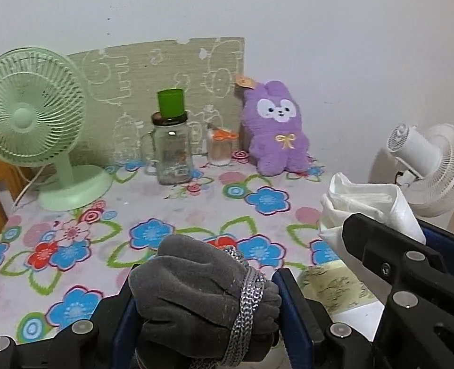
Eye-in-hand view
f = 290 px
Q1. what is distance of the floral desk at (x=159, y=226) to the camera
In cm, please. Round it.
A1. 47 centimeters.

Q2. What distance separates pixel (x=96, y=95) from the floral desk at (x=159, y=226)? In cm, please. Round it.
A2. 36 centimeters.

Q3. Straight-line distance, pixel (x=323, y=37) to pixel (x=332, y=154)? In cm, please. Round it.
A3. 34 centimeters.

